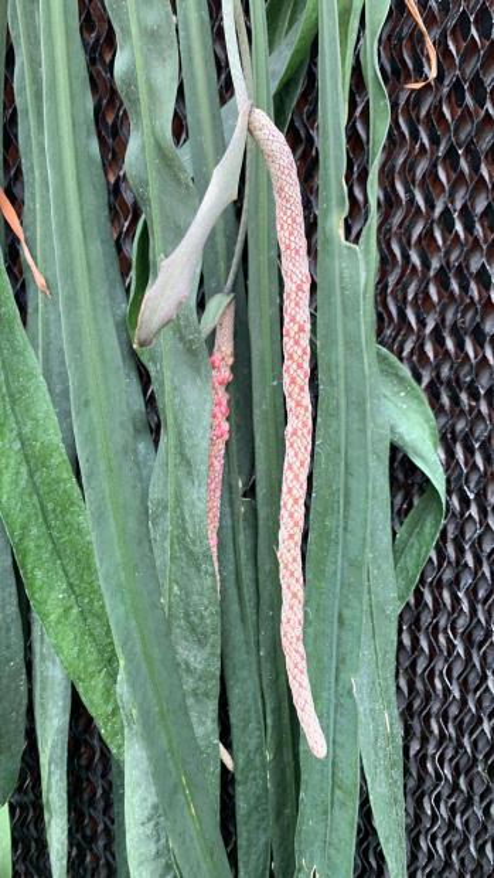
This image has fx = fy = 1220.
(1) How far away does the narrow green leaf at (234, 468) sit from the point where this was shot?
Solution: Roughly 49.0 cm.
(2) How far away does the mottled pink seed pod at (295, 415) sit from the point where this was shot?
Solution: Roughly 43.9 cm.
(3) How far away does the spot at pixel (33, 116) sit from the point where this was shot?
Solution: Roughly 47.4 cm.
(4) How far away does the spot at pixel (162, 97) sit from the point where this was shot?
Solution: Roughly 44.7 cm.
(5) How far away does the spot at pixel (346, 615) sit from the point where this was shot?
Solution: Roughly 46.1 cm.
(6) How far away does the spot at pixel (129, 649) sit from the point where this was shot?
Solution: Roughly 43.6 cm.
